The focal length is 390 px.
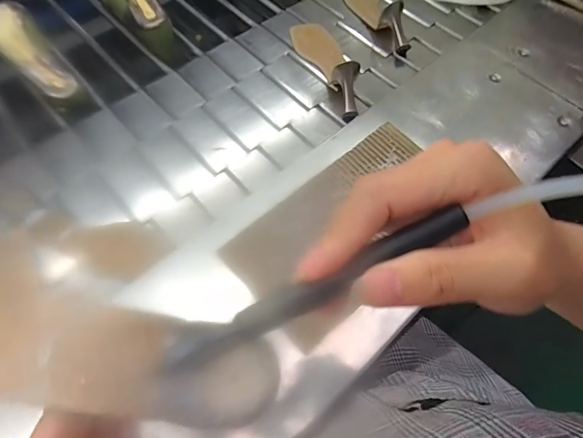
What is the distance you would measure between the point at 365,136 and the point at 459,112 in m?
0.16

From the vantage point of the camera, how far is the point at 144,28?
0.68m

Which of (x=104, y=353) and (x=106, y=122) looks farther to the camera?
(x=106, y=122)

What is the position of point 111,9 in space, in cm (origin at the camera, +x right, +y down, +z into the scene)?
(-34.2, -39.8, 75.0)

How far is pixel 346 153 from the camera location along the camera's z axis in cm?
54.2

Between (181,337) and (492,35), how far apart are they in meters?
0.77

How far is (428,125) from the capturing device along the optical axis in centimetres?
58.7

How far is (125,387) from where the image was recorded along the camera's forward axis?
0.535ft

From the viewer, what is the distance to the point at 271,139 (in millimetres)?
624

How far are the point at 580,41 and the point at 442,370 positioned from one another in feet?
2.17

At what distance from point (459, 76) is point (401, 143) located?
191 mm

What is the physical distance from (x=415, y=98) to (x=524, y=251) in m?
0.52

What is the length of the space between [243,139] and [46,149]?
31.3 centimetres

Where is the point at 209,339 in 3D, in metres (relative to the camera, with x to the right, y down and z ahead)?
(-0.037, 0.055, 0.179)

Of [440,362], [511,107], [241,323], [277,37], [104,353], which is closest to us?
[104,353]

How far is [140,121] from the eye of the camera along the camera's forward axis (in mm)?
640

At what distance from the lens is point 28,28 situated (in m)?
0.64

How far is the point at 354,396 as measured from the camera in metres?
0.42

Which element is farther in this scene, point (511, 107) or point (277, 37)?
point (277, 37)

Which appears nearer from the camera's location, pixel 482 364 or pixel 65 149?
pixel 482 364

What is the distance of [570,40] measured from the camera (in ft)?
2.36

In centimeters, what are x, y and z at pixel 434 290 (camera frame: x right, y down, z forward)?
(5.1, 2.5, 13.9)

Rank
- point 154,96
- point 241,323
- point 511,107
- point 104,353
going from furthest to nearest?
1. point 154,96
2. point 511,107
3. point 241,323
4. point 104,353
